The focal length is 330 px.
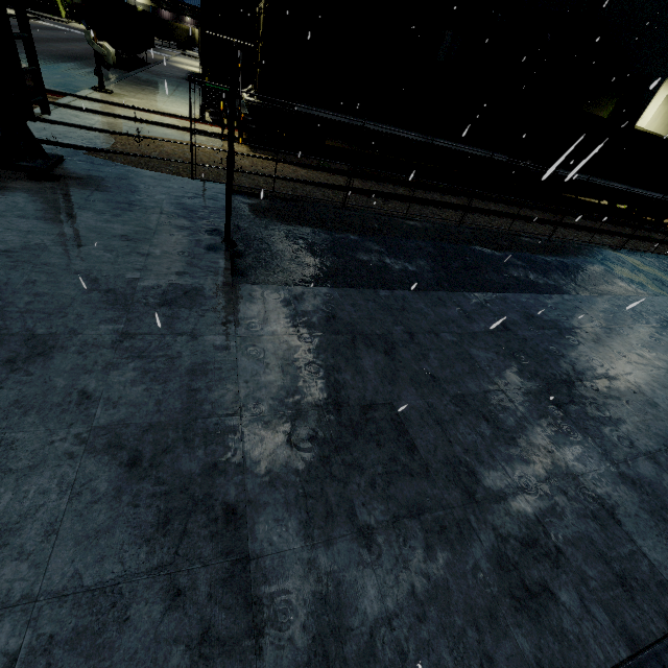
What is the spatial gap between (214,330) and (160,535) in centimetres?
238

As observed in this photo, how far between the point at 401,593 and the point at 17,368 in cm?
392

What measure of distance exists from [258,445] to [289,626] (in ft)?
4.44

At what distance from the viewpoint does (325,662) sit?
6.82ft

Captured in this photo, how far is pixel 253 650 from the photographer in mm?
2053

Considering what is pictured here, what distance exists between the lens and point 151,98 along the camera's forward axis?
15766 mm

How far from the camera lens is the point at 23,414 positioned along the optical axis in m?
2.86

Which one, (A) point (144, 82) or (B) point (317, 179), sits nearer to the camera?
(B) point (317, 179)

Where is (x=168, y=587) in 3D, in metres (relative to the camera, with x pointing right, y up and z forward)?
(-1.09, -1.66, 2.20)

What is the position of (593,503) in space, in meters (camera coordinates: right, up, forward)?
(2.70, -1.76, 3.47)

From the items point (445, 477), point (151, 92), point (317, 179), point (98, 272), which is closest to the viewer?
point (445, 477)

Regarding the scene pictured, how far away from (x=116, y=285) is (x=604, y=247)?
56.3 ft

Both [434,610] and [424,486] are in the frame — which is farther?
[424,486]

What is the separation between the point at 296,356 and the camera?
4.18m

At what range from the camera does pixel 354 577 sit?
2.47 meters

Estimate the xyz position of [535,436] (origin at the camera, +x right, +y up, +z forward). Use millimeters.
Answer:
(2445, -1244, 4043)

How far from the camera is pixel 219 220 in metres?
6.83

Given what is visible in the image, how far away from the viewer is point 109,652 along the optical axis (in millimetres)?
1912

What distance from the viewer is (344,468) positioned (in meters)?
3.14

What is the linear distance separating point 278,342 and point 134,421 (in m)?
1.81

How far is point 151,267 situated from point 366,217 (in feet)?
21.0

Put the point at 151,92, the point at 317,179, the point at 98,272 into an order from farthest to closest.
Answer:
the point at 151,92
the point at 317,179
the point at 98,272
